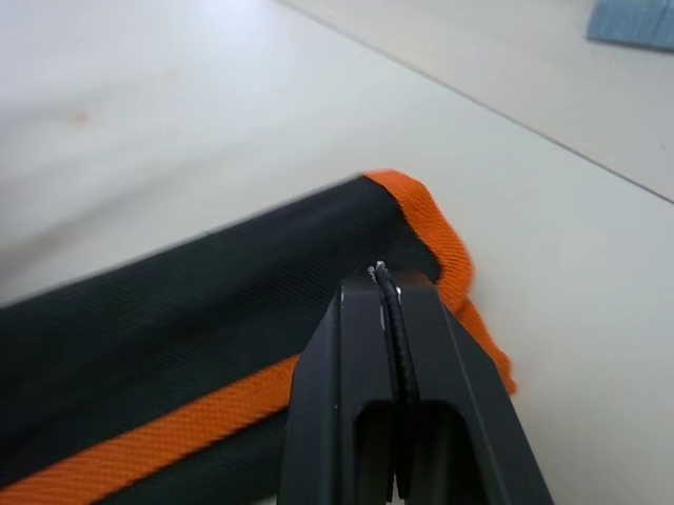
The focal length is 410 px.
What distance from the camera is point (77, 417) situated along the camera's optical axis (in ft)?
0.32

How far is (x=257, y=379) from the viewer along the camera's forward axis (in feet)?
0.32

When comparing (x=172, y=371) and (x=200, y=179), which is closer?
(x=172, y=371)

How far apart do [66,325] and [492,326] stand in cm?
11.0

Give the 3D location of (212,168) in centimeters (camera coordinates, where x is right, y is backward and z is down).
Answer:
(-4.8, -15.8, -3.1)

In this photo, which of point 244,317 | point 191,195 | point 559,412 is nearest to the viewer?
point 559,412

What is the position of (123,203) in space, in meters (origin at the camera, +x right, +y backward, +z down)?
(-0.078, -0.151, -0.017)

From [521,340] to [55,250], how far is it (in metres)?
0.15

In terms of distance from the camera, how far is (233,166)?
0.16 metres

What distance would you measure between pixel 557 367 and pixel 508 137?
93 millimetres

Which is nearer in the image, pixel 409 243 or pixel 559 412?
pixel 559 412

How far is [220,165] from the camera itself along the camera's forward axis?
159mm

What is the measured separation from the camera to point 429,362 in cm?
6.1

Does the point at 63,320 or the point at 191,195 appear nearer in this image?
the point at 63,320

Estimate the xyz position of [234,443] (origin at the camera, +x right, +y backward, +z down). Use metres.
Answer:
(-0.023, -0.091, 0.043)

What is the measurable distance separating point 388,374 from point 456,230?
0.226ft

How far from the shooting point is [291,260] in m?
0.11

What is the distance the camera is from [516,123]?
0.16 metres

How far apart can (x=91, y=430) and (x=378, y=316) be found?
77mm

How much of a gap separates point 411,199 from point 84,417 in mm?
103

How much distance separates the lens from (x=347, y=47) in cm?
21.3

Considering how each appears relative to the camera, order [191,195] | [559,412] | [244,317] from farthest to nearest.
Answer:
1. [191,195]
2. [244,317]
3. [559,412]

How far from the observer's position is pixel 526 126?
6.23 inches
